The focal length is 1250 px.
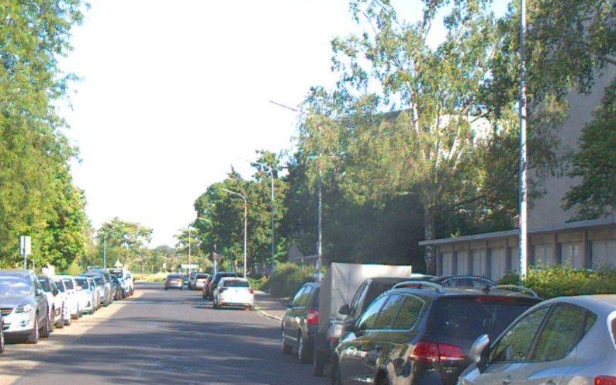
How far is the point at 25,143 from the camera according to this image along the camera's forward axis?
53.0 m

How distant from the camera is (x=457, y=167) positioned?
5334cm

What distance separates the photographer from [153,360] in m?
21.6

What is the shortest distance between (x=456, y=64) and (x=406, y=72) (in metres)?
4.88

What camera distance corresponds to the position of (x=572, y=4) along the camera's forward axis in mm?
26532

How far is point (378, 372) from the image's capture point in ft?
41.9

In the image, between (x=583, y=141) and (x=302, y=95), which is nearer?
(x=583, y=141)

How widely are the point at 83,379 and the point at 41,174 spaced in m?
39.1

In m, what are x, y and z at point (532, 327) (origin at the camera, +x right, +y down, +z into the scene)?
(1.54, 0.89, 8.86)

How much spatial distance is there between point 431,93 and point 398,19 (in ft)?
20.9

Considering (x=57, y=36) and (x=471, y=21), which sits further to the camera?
(x=471, y=21)

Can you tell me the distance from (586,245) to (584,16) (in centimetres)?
1584

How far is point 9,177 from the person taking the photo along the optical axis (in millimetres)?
53504

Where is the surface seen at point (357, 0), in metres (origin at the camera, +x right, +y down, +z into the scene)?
(2.37, -9.04, 63.30)

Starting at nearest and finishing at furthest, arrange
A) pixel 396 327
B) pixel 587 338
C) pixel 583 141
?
pixel 587 338 < pixel 396 327 < pixel 583 141

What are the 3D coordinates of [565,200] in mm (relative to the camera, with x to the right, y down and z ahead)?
(10833, 378, 54587)

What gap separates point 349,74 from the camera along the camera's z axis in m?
61.6

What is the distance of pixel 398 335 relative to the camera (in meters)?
11.7

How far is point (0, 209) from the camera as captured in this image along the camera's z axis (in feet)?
206

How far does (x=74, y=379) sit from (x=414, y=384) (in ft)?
25.7

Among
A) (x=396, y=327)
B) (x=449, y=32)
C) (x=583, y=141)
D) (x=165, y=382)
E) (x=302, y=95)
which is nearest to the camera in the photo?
(x=396, y=327)

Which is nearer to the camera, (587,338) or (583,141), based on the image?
(587,338)

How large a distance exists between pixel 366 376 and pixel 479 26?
5088cm
